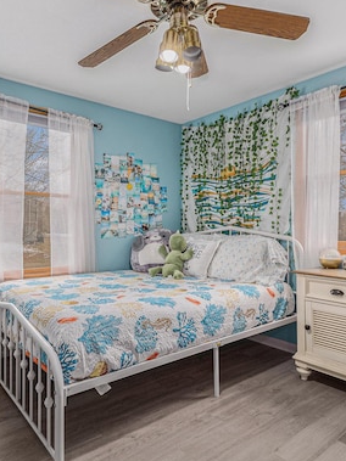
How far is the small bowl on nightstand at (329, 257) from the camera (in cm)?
265.2
